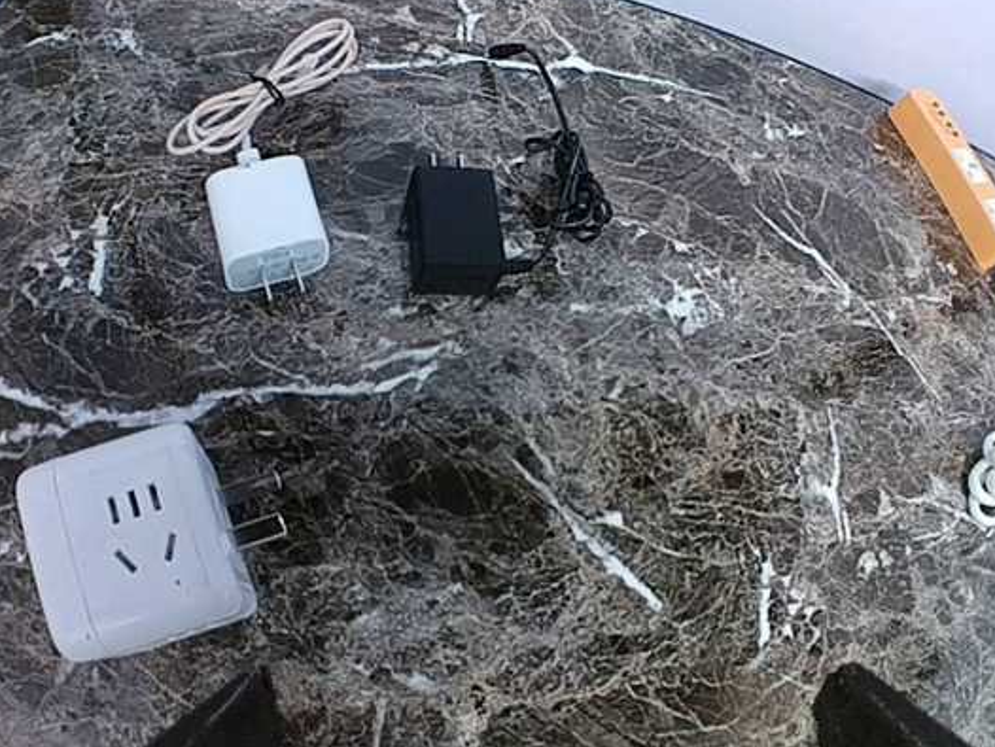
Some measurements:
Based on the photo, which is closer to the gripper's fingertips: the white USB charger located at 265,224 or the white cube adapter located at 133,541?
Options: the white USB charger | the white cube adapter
the white cube adapter
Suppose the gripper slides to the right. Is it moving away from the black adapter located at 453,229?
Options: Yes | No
Yes
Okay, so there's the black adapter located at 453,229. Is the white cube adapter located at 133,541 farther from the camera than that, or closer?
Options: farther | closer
closer
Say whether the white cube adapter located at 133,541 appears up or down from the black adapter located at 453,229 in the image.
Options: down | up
down
